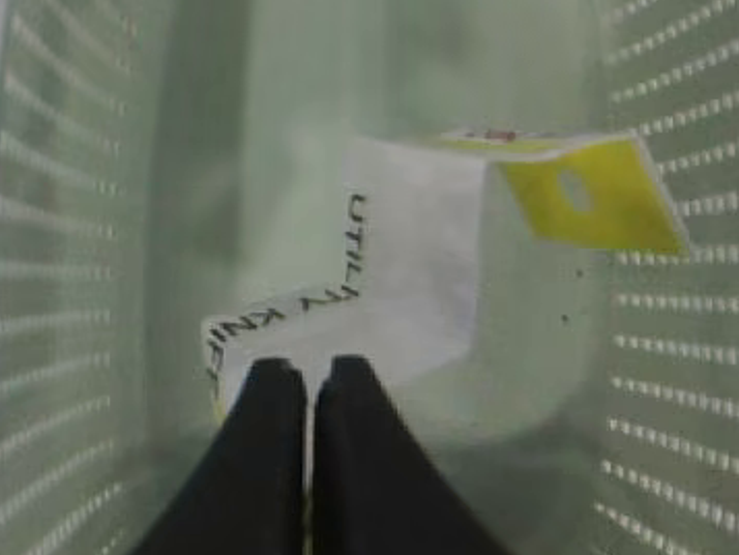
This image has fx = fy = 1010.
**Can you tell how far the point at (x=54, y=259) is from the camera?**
Roughly 22.7 centimeters from the viewpoint.

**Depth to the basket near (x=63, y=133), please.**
It's roughly 22.6 centimeters from the lens.

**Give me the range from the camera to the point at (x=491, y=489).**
Roughly 27.2 centimeters from the viewpoint.

